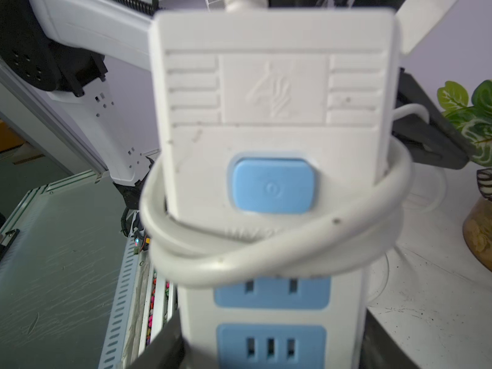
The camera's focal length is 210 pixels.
Question: Actual length of the blue button, please. Reply in plain English.
Answer: It measures roughly 2.1 centimetres.

Question: So how far away from us is the blue button in this picture? Reply in plain English.
Answer: Maybe 5.3 centimetres.

